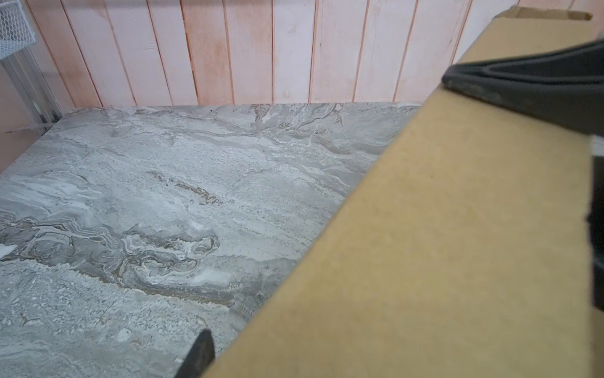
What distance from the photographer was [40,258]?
25.4cm

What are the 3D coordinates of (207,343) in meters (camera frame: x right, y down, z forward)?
(-0.025, 0.037, 0.072)

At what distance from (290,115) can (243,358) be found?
0.437 m

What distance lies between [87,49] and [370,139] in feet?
1.581

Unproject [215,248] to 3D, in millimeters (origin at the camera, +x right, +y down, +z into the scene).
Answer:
(-89, 56, 277)

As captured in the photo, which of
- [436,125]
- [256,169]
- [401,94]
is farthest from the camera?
[401,94]

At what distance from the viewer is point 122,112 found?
1.517 ft

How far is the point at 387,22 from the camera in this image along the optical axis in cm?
44.6

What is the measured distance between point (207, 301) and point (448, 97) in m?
0.222

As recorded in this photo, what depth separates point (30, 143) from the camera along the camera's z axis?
1.463 ft

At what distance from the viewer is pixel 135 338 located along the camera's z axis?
21.3 cm

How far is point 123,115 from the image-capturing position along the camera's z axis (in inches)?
17.85

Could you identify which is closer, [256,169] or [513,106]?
[513,106]

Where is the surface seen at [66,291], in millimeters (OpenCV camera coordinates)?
(-216, 88, 233)

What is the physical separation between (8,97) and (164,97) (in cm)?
25.2

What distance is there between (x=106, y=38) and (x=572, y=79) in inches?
21.69

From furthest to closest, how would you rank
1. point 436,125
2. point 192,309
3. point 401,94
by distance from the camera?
point 401,94
point 192,309
point 436,125

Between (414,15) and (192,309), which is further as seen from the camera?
(414,15)

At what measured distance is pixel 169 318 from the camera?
0.226m

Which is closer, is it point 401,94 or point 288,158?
point 288,158

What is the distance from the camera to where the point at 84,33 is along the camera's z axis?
410mm

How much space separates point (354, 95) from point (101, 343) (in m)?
0.475

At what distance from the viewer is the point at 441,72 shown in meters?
0.498
